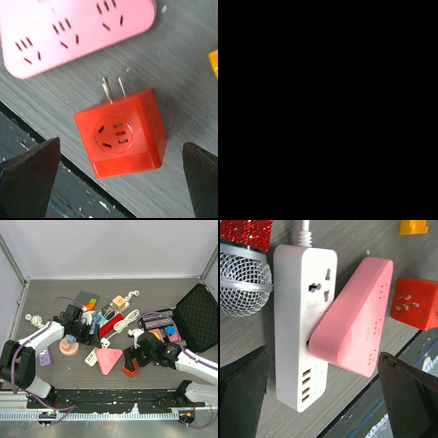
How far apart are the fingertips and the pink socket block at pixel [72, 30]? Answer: 4.2 inches
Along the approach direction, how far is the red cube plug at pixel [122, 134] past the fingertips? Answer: 0.6 inches
